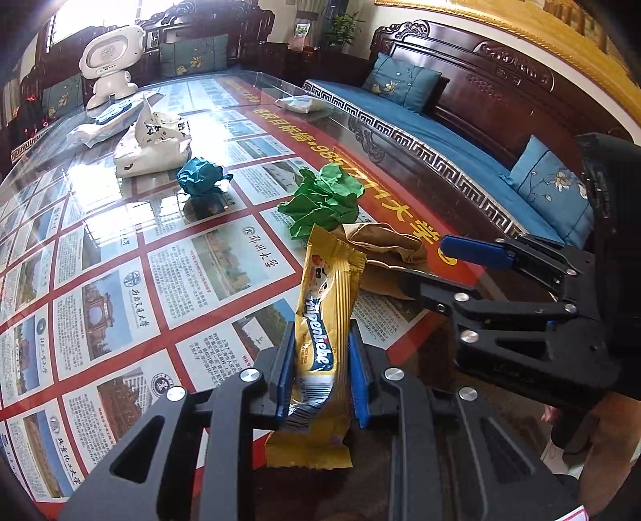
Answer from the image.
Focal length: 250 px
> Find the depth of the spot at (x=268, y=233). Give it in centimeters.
Approx. 19.7 centimeters
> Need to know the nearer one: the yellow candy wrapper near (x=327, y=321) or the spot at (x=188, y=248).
The yellow candy wrapper near (x=327, y=321)
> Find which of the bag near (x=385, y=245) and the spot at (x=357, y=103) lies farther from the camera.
The spot at (x=357, y=103)
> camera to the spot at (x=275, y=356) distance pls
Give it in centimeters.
Approx. 9.0 centimeters
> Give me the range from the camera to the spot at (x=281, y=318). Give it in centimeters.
Approx. 15.4 centimeters
